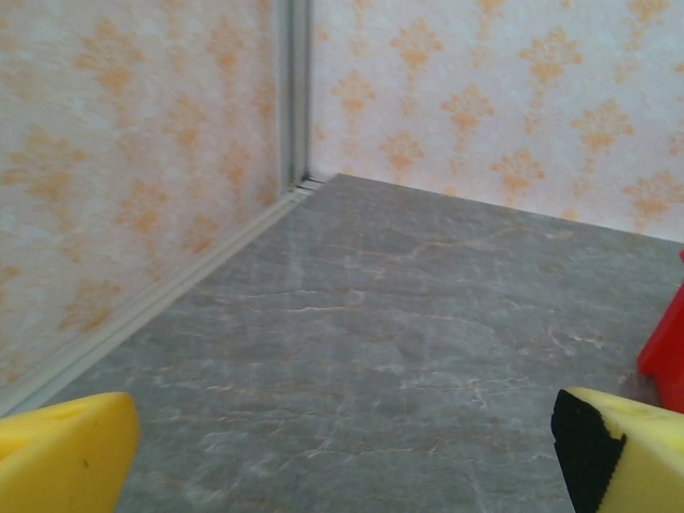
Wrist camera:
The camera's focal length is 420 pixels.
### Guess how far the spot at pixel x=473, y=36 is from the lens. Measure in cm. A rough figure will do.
46 centimetres.

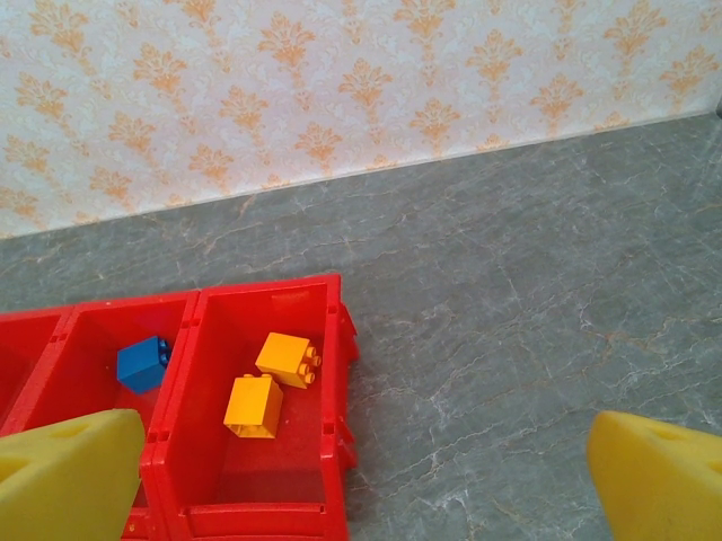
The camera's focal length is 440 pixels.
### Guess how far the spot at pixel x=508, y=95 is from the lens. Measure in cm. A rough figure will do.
50 centimetres.

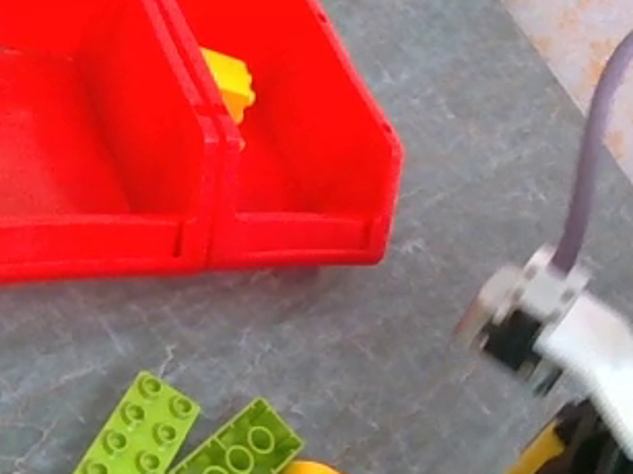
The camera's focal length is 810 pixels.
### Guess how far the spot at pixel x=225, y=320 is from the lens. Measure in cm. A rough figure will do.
42 centimetres.

